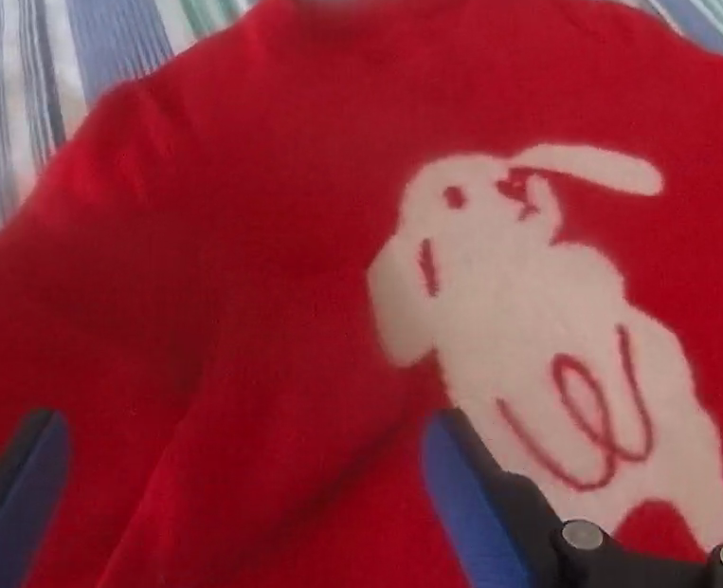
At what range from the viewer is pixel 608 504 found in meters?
0.206

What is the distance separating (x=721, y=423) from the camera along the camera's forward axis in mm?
226

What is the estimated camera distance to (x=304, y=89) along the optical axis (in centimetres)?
26.6

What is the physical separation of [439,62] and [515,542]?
0.266 m

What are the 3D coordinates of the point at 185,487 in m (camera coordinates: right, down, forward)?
(-0.054, 0.062, 0.172)

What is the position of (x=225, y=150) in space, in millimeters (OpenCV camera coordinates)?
(-58, -63, 245)

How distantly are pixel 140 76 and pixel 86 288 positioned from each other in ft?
0.416

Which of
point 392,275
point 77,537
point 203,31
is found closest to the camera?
point 77,537

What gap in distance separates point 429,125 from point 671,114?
156 mm

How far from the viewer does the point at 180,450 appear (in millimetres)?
179

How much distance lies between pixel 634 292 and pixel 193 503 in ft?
0.670

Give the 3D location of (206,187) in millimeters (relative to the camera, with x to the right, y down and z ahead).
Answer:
(-64, -44, 235)

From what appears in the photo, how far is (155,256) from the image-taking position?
0.709 feet

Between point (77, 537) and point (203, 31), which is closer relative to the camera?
point (77, 537)

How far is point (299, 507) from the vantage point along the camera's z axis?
19.0 centimetres

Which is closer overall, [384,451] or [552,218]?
[384,451]

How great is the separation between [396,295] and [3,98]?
0.738 ft

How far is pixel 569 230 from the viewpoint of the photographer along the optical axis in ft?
0.849

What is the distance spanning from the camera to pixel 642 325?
0.242m

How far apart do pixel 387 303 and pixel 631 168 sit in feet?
0.514

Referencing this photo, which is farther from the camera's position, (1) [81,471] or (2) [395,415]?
(2) [395,415]

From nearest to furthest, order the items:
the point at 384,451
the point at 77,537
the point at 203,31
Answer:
the point at 77,537 < the point at 384,451 < the point at 203,31

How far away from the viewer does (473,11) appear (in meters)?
0.308
